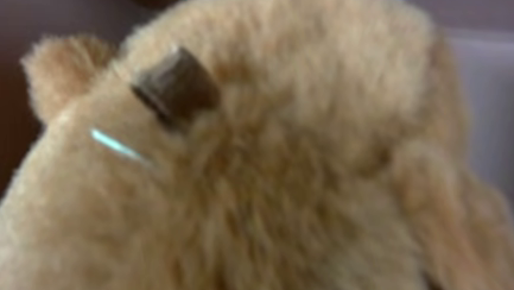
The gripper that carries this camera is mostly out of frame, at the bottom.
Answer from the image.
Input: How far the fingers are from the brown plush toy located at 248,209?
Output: approx 3.8 cm
